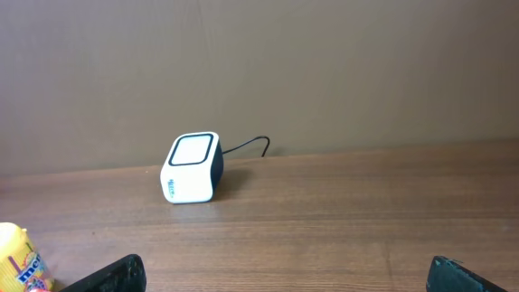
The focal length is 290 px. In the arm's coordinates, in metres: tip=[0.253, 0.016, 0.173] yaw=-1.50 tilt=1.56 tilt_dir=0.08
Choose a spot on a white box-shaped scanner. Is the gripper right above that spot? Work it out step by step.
White box-shaped scanner: pixel (192, 172)
Spot straight below the gripper: below the picture
Gap right in the picture ≈ -0.178 m
Gap up in the picture ≈ 0.360 m
Picture right, in the arm's axes = (cos(yaw), sin(yaw)) = (cos(-1.50), sin(-1.50)) = (0.071, -0.997)
Picture up, in the arm's axes = (-sin(yaw), cos(yaw)) = (0.997, 0.071)
Move = gap right × picture right + gap up × picture up = -0.178 × (0.071, -0.997) + 0.360 × (0.997, 0.071) = (0.346, 0.203) m
New position = tip + move = (0.253, 0.016) + (0.346, 0.203) = (0.599, 0.219) m
Length of the move = √(0.346² + 0.203²) = 0.401 m
Lined up (within 0.02 m)? 0.401 ≥ 0.02, so no
